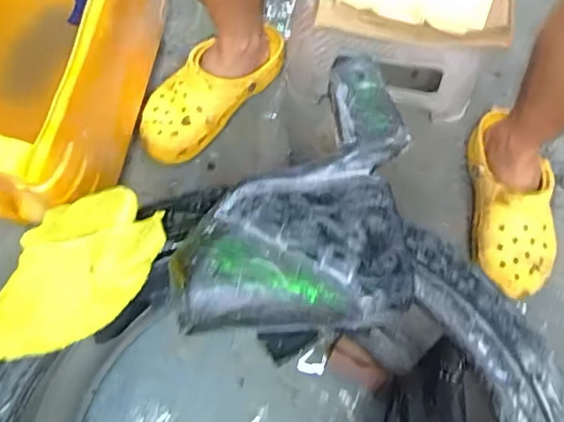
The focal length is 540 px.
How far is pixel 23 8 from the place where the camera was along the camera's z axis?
0.802 meters

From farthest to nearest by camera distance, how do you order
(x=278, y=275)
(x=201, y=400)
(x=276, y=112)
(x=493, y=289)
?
(x=276, y=112) → (x=201, y=400) → (x=493, y=289) → (x=278, y=275)

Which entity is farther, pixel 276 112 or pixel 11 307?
pixel 276 112

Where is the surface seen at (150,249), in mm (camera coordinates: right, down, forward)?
(-118, 35, 489)

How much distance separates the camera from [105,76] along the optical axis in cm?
65.7

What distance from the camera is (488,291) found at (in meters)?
0.507

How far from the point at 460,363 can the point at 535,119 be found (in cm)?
29.1

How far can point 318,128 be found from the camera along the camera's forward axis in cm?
84.4

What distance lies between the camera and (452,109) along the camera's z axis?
0.808 metres

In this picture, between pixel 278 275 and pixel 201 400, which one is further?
pixel 201 400

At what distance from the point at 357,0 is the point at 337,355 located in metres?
0.437

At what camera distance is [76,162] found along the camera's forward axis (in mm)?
616

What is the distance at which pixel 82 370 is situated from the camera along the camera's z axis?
660mm

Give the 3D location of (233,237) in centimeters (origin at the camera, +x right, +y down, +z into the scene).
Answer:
(-4.2, 2.3, 46.8)

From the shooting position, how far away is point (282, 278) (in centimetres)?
46.0

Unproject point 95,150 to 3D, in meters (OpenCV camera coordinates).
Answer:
(-0.226, -0.073, 0.660)

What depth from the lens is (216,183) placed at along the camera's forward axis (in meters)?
0.807

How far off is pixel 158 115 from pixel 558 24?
0.510 meters

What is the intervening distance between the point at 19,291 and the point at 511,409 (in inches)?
17.78

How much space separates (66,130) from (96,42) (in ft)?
0.364

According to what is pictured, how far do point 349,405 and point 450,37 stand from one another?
1.510 ft

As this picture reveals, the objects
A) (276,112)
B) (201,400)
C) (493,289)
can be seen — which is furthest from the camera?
(276,112)

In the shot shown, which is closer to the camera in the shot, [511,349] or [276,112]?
[511,349]
